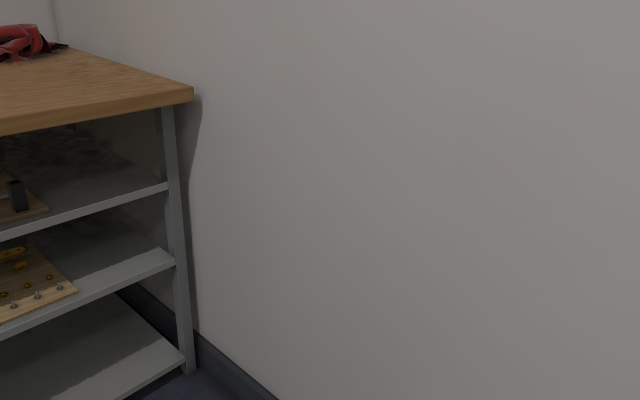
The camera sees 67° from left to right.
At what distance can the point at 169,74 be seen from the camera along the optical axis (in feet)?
3.475

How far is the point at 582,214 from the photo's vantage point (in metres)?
0.557

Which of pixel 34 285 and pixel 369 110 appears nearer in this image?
pixel 369 110

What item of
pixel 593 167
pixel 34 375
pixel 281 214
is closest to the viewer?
pixel 593 167

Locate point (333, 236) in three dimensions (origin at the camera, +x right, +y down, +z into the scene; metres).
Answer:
(0.024, 0.064, 0.854)

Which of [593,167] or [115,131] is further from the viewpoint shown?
[115,131]

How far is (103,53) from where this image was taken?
4.068 ft

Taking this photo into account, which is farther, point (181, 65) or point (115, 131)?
point (115, 131)

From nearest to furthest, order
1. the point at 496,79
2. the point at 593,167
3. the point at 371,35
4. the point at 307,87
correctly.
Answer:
the point at 593,167 → the point at 496,79 → the point at 371,35 → the point at 307,87

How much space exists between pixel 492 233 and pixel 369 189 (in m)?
0.203

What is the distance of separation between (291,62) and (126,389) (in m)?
0.903

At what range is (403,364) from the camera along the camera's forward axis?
0.829 m

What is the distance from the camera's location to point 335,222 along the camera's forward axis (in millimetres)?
840

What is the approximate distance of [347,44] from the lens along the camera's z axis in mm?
711

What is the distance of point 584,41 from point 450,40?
0.153 meters

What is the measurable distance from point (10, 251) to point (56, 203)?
27.9cm

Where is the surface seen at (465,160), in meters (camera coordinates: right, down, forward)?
(0.190, -0.052, 0.637)

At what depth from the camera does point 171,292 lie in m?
1.388

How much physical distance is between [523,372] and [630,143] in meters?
0.343

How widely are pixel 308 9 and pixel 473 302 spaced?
0.498m

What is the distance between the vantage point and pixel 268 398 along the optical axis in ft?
3.811

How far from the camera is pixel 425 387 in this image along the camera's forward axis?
81.0 centimetres

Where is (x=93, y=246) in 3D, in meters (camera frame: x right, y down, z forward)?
(-0.556, 0.114, 1.198)
